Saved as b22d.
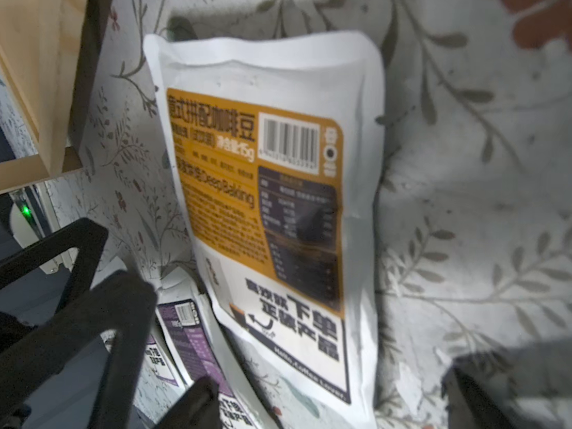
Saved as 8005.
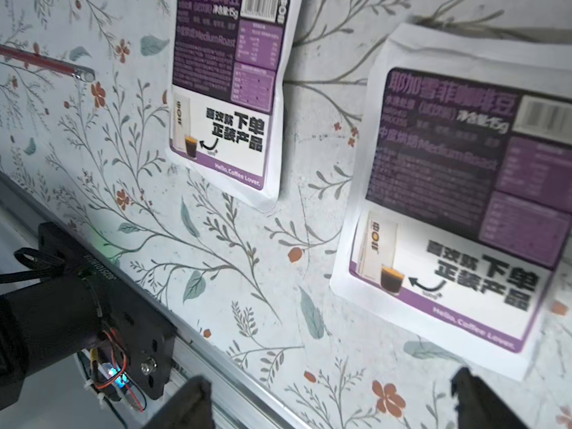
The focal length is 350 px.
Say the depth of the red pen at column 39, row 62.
Approximately 330 millimeters.
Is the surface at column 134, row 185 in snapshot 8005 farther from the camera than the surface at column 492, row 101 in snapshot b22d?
Yes.
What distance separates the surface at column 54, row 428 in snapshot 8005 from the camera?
Approximately 495 millimeters.
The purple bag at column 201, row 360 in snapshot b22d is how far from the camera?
Approximately 216 millimeters.
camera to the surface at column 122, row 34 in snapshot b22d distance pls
Approximately 174 millimeters.
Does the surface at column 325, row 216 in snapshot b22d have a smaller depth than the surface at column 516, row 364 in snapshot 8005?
Yes.
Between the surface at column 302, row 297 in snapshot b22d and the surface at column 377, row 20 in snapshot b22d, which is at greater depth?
The surface at column 302, row 297 in snapshot b22d.
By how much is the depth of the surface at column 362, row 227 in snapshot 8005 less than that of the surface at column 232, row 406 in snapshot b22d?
44 millimeters.
